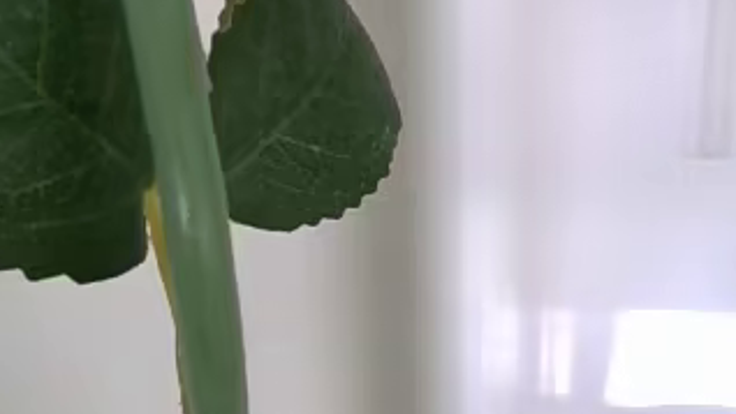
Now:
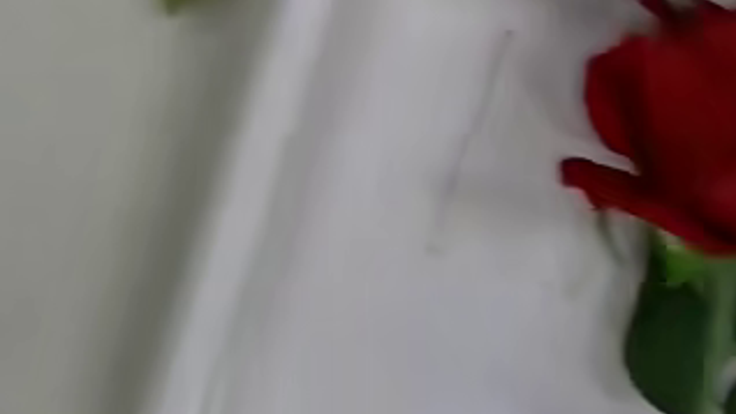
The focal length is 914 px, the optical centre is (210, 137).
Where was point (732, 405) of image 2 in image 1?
out of view
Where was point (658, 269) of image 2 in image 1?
out of view
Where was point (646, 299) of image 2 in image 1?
out of view
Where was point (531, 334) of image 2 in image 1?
out of view
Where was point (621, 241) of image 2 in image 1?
out of view
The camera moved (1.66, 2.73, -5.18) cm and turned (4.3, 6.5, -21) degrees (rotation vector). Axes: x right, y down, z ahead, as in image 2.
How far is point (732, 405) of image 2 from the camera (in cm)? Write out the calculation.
In image 1: out of view, so can't triangulate
Depth by eye ≈ 28.0 cm
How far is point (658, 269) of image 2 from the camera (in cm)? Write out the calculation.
In image 1: out of view, so can't triangulate
Depth by eye ≈ 28.1 cm
